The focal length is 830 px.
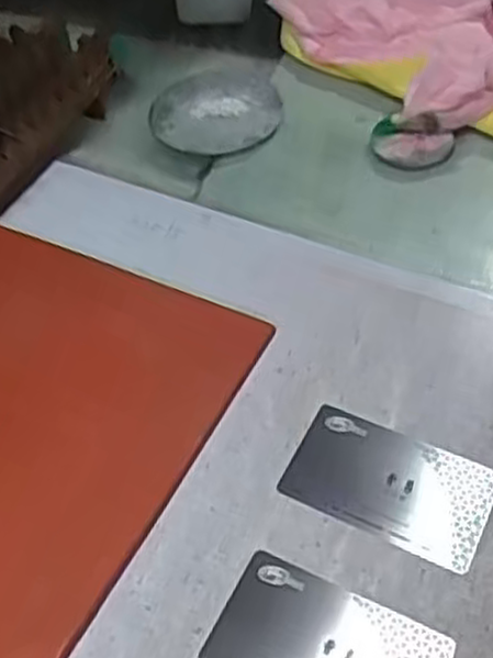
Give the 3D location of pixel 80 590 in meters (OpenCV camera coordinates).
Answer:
(-0.068, 0.107, 0.348)

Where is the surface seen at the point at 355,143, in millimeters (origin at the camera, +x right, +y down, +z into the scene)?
(68, -116, 511)

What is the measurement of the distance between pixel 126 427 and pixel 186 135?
217mm

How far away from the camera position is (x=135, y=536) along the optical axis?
1.185ft

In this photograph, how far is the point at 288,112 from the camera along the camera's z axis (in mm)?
539

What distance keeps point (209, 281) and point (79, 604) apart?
0.175 m

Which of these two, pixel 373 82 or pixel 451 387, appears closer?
pixel 451 387

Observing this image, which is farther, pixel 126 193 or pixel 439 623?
pixel 126 193

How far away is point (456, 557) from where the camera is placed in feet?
1.121

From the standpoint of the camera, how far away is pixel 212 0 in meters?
0.587

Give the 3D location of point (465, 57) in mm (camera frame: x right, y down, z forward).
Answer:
(144, -179, 532)

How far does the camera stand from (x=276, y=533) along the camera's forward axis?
0.354m

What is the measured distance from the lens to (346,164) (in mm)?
502

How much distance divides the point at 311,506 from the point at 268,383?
2.68 inches

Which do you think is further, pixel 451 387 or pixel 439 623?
pixel 451 387

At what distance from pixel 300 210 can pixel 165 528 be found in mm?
204

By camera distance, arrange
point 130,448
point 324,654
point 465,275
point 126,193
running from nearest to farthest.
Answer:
point 324,654 < point 130,448 < point 465,275 < point 126,193

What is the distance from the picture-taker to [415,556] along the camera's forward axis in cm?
34.4

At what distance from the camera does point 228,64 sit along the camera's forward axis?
58.6 cm

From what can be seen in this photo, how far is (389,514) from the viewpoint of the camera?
1.169 ft

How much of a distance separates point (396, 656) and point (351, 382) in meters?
0.127

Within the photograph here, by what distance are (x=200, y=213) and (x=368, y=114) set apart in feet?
0.452

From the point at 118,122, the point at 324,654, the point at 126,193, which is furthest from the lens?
the point at 118,122
